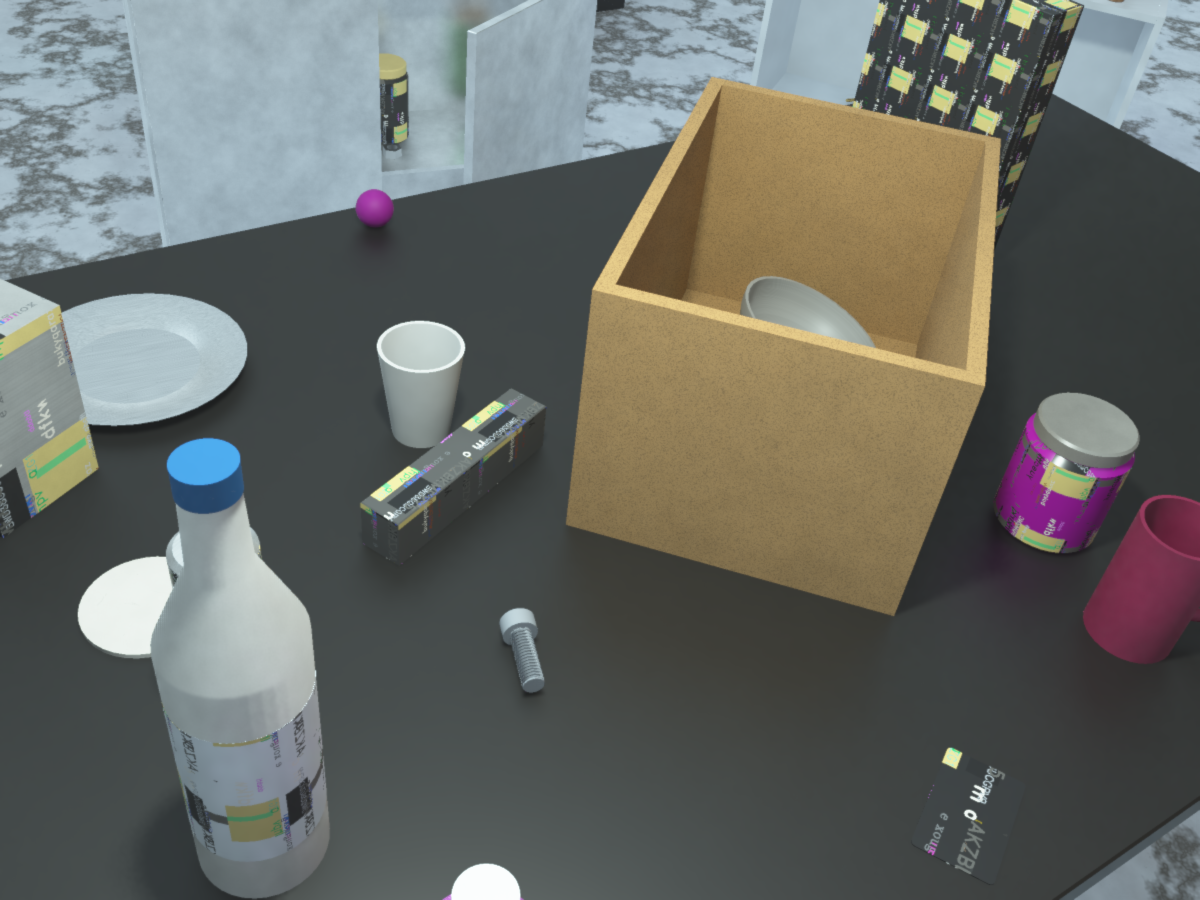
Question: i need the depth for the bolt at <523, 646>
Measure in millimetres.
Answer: 806 mm

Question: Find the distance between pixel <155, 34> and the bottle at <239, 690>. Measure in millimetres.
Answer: 1247 mm

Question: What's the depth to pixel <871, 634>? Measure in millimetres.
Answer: 872 mm

